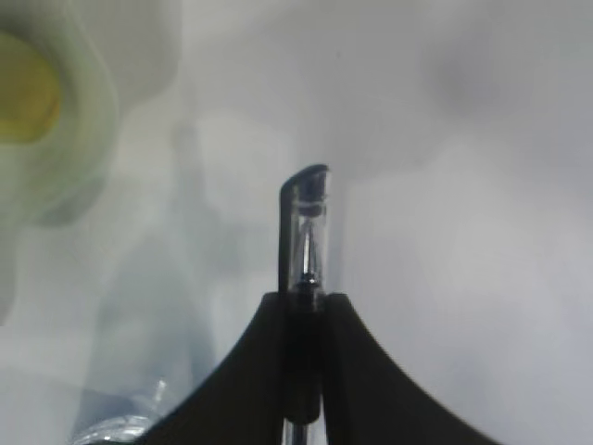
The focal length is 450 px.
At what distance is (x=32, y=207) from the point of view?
7.32 inches

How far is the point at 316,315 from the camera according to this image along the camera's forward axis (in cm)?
10.9

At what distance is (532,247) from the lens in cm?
19.4

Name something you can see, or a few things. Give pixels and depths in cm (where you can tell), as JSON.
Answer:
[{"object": "pale green plate", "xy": [87, 140], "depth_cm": 18.4}, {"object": "yellow banana", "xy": [24, 97]}, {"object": "pen", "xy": [306, 233]}]

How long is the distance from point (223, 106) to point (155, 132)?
0.030 meters

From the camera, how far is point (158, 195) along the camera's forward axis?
187 mm

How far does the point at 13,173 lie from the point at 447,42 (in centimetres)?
18.2

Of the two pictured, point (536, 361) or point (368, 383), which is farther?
point (536, 361)

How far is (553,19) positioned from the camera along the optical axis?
18.6cm

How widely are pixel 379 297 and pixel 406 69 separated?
9.5cm

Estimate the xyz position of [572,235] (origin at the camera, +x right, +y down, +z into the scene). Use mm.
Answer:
(116, 12, 194)

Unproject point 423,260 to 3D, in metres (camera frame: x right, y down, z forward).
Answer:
(0.054, 0.022, 0.193)

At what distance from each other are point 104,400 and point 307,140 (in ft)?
0.453

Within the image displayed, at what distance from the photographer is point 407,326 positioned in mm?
195

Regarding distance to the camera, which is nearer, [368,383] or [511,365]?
[368,383]

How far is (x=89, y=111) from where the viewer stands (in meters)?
0.183

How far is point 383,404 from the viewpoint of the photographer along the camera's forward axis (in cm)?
7.1
